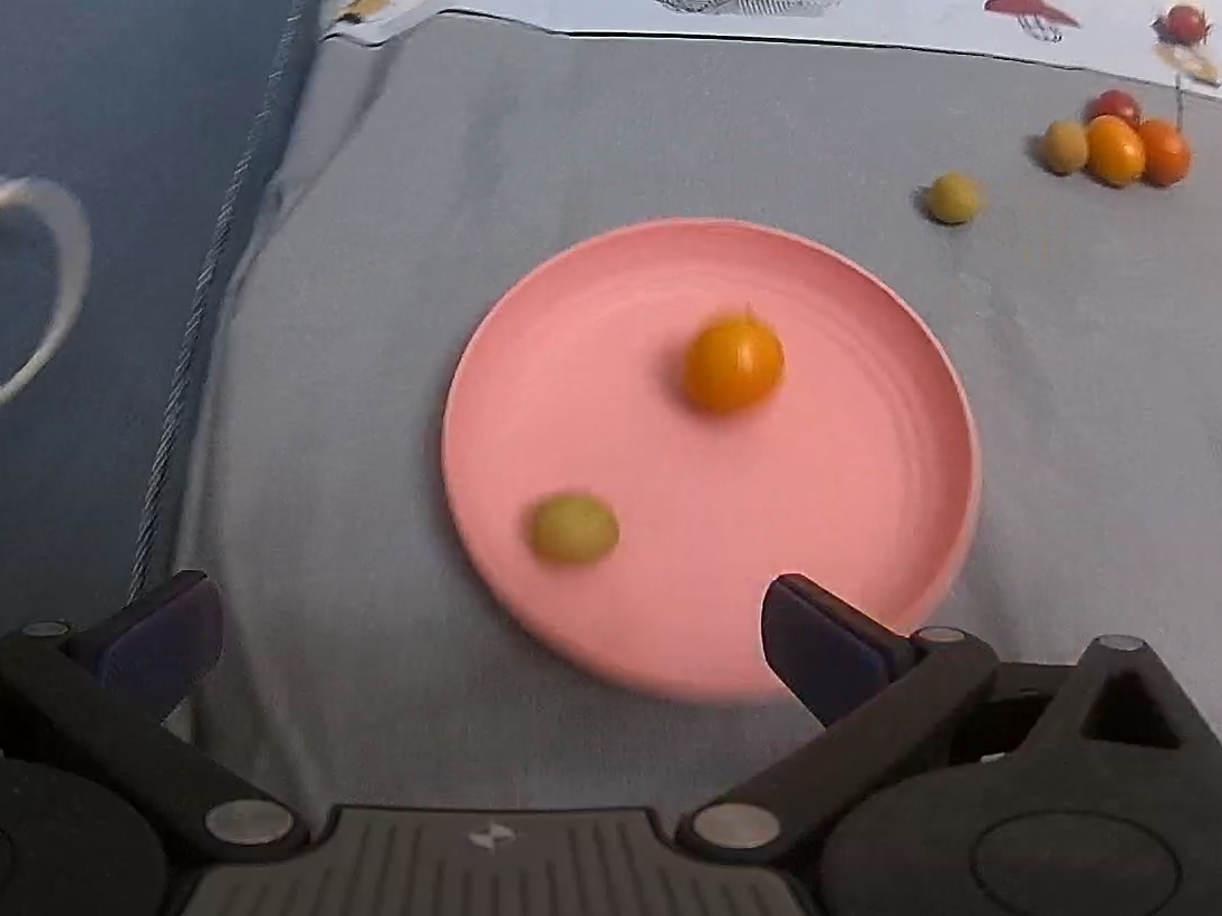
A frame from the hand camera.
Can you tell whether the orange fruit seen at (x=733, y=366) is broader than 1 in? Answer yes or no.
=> Yes
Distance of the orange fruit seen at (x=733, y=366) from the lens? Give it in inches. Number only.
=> 11.4
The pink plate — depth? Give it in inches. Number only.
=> 11.4
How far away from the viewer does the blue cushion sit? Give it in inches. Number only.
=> 11.7
